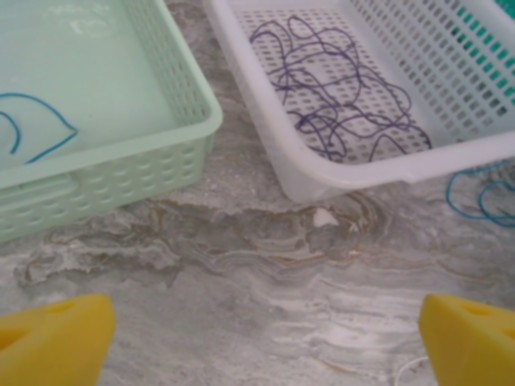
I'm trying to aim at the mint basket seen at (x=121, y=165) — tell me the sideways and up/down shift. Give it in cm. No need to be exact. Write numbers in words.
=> eight centimetres left and one centimetre up
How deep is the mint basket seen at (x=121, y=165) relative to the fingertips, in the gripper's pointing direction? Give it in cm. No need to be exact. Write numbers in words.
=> ten centimetres
